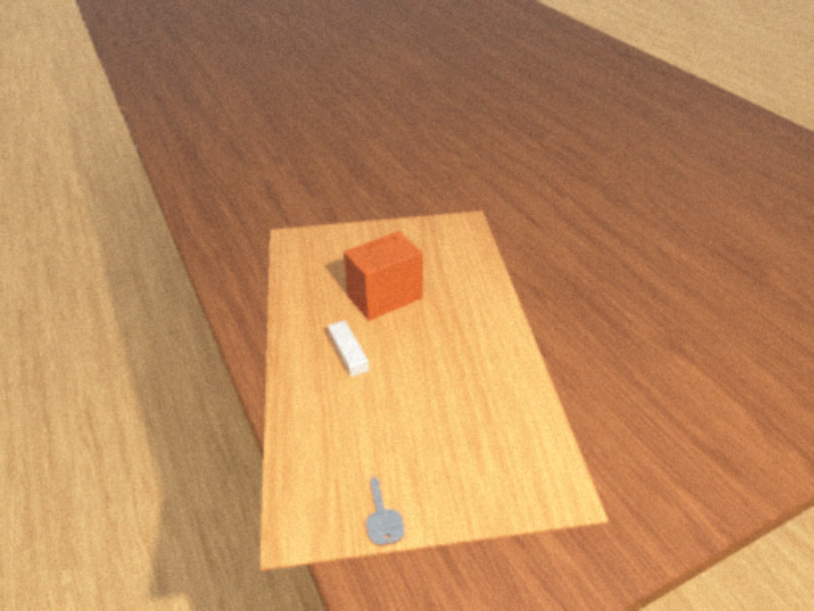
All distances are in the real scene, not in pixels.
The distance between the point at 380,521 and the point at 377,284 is 0.237 m.
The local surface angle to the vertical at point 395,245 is 87 degrees.
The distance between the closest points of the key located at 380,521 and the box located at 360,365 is 0.113 m.
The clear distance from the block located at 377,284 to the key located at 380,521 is 0.187 m.
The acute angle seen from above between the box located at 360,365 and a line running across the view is 65 degrees.
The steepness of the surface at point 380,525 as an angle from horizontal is 1 degree.
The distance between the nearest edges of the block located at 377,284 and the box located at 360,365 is 0.026 m.
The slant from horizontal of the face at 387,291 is 90 degrees.
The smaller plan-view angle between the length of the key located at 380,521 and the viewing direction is 12 degrees.
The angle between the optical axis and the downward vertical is 48 degrees.
